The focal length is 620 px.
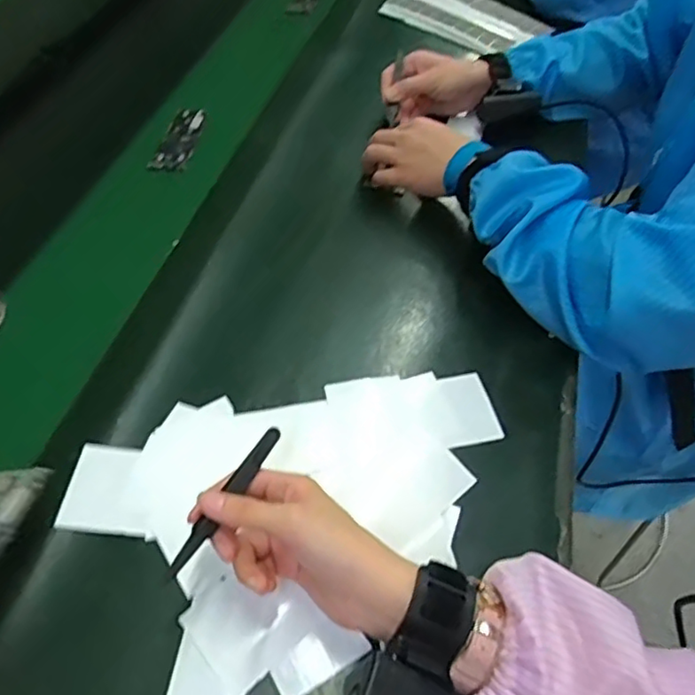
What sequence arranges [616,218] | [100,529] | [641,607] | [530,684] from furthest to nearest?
[641,607] → [616,218] → [100,529] → [530,684]

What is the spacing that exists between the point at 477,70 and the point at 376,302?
324 mm

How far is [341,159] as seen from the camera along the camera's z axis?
70.5 centimetres

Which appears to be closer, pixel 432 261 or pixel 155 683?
pixel 155 683

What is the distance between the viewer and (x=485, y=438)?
1.593ft

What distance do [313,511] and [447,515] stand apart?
0.416 feet

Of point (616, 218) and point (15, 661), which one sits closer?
point (15, 661)

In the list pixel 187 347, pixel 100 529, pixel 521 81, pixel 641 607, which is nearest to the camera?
pixel 100 529

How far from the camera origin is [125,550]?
42.0 centimetres

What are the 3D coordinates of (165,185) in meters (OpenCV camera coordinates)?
(-0.199, -0.176, 0.678)

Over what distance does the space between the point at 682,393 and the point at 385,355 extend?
33.5cm

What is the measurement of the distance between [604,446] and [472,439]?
281 mm

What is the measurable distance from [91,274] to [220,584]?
38.8 cm

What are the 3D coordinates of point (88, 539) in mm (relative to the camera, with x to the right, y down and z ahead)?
(-176, 131, 423)

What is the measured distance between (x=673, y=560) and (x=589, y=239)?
84.4 centimetres

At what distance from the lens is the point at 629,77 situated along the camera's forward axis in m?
0.697

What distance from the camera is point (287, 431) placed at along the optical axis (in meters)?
0.480

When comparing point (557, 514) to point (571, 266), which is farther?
point (571, 266)

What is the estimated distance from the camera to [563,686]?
0.329 metres

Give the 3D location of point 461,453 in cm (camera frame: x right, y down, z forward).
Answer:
(8.7, 8.1, 47.5)

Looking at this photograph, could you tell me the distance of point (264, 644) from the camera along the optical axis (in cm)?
39.0

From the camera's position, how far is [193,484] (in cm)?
45.6

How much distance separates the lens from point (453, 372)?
1.699ft
